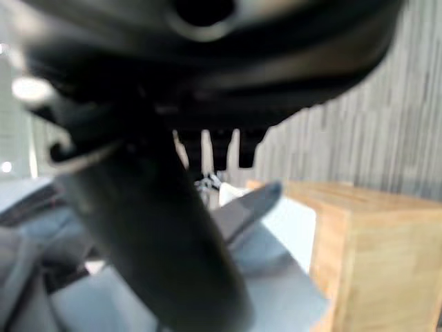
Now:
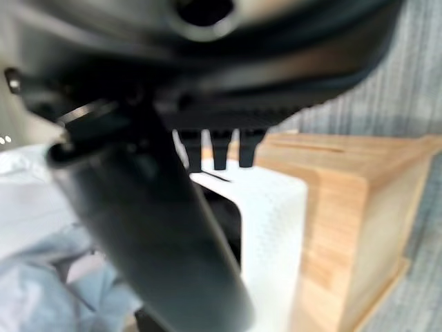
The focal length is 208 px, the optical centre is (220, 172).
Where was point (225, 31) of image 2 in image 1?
moved
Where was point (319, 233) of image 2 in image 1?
[321, 251]
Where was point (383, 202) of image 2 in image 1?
[382, 243]
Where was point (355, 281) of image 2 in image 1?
[345, 299]
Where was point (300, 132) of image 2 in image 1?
[353, 184]
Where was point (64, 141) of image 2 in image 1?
on the gripper
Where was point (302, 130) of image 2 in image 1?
[354, 182]
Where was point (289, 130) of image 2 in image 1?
[343, 180]
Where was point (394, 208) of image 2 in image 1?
[401, 256]
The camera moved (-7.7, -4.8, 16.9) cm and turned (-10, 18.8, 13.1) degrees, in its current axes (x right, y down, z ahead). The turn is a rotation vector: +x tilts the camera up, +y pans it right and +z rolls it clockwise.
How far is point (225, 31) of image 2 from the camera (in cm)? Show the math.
Same point in image 1: it moved, so can't triangulate
Estimated depth ≈ 4.3 cm
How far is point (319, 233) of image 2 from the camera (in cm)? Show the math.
Same point in image 1: (321, 251)
Lens distortion: small
With the camera's turn undone = (321, 251) rotated by (10, -18.8, -13.1) degrees = (253, 192)
Disparity in x = 253 - 319 = -66 px
Pixels from centre = 253 - 220 = 33 px
Depth = (focal length * move right - pixels from centre * move ahead) / disparity = (208 * (-7.7) - 33 * 16.9) / (-66) = (-1601.6 - 557.7) / (-66) = -2159.3 / (-66) = 32.7 cm
